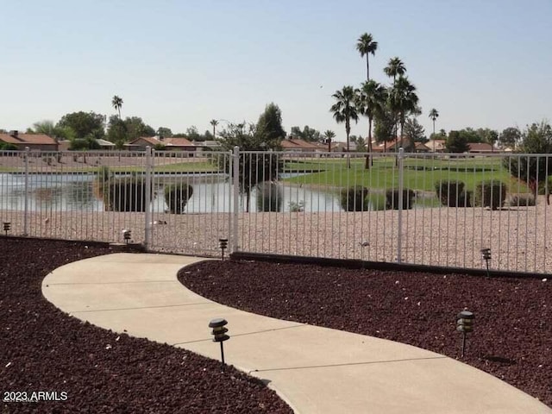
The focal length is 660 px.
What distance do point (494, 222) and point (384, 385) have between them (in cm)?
1093

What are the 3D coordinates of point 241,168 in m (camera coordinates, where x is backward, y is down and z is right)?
(-21.11, -1.23, -1.09)

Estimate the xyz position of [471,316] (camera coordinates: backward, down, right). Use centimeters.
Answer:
(-580, 97, 172)

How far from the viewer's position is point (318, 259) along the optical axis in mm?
10070

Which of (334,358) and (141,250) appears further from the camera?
(141,250)

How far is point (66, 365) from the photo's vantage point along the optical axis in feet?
17.3

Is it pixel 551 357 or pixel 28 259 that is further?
pixel 28 259

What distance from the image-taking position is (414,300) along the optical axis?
771 centimetres

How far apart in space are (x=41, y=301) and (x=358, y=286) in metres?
3.87

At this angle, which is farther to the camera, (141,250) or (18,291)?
(141,250)

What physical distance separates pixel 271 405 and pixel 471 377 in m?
1.69

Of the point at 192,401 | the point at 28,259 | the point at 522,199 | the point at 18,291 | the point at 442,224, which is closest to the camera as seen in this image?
the point at 192,401

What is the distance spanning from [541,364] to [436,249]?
616cm

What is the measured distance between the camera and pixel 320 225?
14938 millimetres

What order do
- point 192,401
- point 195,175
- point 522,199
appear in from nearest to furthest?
1. point 192,401
2. point 195,175
3. point 522,199

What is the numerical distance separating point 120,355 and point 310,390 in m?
1.74

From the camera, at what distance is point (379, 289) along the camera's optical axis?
8.32 metres

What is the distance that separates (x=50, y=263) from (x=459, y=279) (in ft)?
20.0

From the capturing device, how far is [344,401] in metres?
4.65

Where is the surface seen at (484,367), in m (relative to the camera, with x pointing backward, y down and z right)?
(-5.45, 1.33, 1.73)

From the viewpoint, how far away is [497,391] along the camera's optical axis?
490 centimetres

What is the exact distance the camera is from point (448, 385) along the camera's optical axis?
5.00 m

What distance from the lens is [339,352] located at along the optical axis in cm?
581
